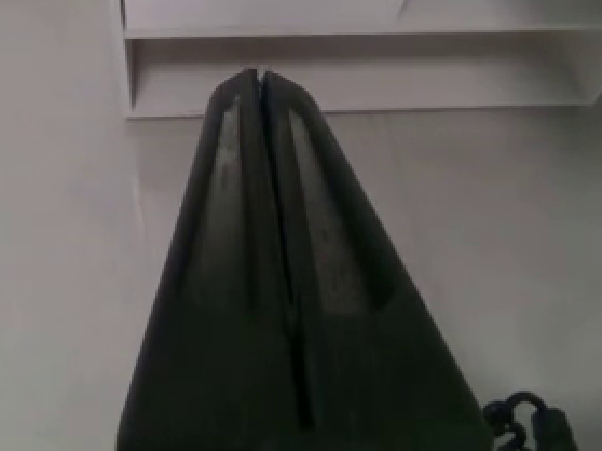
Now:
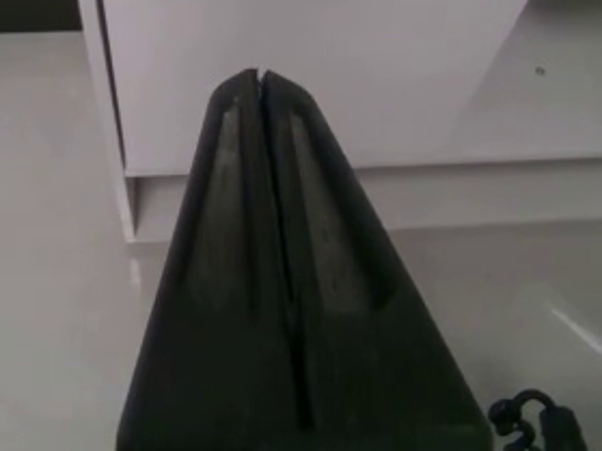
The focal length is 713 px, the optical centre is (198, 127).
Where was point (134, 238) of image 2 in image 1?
[132, 112]
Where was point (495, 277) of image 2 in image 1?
[453, 151]
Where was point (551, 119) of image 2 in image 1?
out of view
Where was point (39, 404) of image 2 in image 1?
[50, 248]
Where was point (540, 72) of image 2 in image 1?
out of view
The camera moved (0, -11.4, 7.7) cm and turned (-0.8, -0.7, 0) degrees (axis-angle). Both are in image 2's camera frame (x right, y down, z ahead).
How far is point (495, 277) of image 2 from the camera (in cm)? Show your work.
Match in image 1: (453, 151)
Lens distortion: small
With the camera's turn undone = (453, 151) rotated by (0.8, 0.7, 0) degrees = (463, 141)
Parallax in y = 141 − 277 = -136 px
Pixels from centre = 141 − 127 = 14 px
Depth = (focal length × move down − pixels from centre × move ahead) ÷ parallax = (713 × (-11.4) − 14 × 7.7) ÷ (-136) = (-8128.2 − 107.8) ÷ (-136) = -8236 ÷ (-136) = 60.6 cm
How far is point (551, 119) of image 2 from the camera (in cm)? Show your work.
Match in image 1: out of view, so can't triangulate
Depth by eye ≈ 52.6 cm
